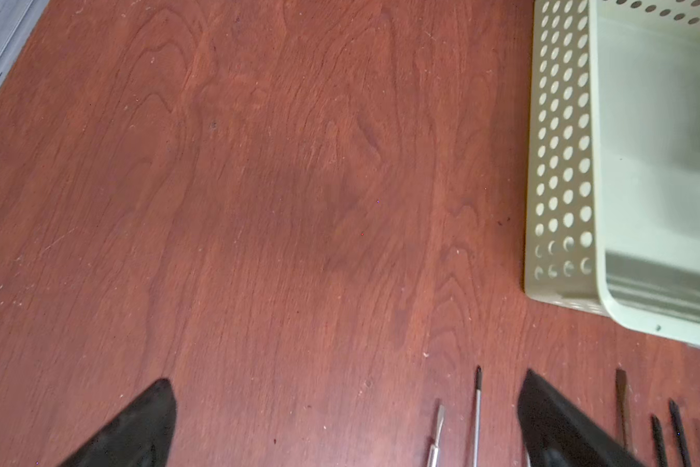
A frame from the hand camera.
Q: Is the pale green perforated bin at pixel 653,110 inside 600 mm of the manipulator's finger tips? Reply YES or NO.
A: YES
